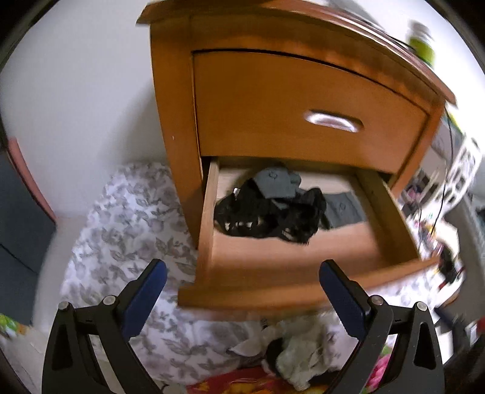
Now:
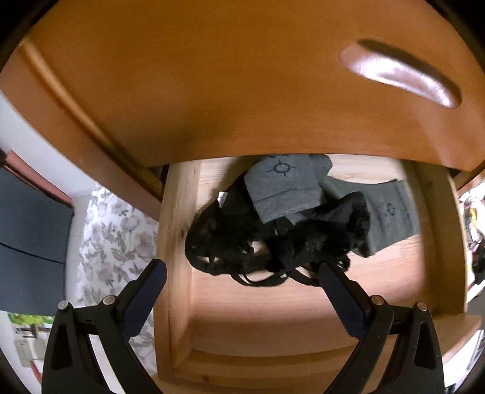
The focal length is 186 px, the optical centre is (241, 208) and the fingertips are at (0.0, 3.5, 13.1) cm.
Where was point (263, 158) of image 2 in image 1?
[263, 169]
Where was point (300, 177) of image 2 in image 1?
[284, 181]
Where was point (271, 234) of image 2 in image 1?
[267, 213]
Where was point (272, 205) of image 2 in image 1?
[268, 191]
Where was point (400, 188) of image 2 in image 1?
[349, 196]
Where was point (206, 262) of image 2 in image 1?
[226, 226]
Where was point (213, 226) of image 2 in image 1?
[229, 208]
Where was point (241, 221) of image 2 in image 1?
[249, 202]
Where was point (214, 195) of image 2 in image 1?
[228, 192]
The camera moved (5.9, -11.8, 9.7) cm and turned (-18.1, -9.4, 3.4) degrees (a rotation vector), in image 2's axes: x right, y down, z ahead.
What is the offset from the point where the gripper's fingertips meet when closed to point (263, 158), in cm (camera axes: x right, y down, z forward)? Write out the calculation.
Match in image 1: (263, 169)
Lens distortion: small
Corrected for the turn = (263, 169) rotated by (18.1, 9.4, -3.4) degrees = (296, 95)
Disparity in y = 95 - 158 = -63 px
Pixels from centre = 95 - 208 = -113 px
Depth = (focal length * move down - pixels from centre * move ahead) / disparity = (186 * (-11.8) - (-113) * 9.7) / (-63) = (-2194.8 - (-1096.1)) / (-63) = -1098.7 / (-63) = 17.4 cm
Right of the camera ≈ 2.1 cm
Down from the camera ≈ -4.8 cm
Offset = (right, down, depth) - fingertips = (2.1, -4.8, 17.4) - (0.0, 3.5, 13.1) = (2.1, -8.3, 4.3) cm
Would the fingertips close on that exact spot? no
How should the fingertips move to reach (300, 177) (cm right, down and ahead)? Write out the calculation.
Match in image 1: (284, 181)
Lens distortion: small
Corrected for the turn = (284, 181) rotated by (18.1, 9.4, -3.4) degrees = (321, 108)
Disparity in y = 108 - 177 = -69 px
Pixels from centre = 108 - 208 = -100 px
Depth = (focal length * move down - pixels from centre * move ahead) / disparity = (186 * (-11.8) - (-100) * 9.7) / (-69) = (-2194.8 - (-970)) / (-69) = -1224.8 / (-69) = 17.8 cm
Right of the camera ≈ 5.9 cm
Down from the camera ≈ -3.1 cm
Offset = (right, down, depth) - fingertips = (5.9, -3.1, 17.8) - (0.0, 3.5, 13.1) = (5.9, -6.6, 4.7) cm
Would the fingertips close on that exact spot? no
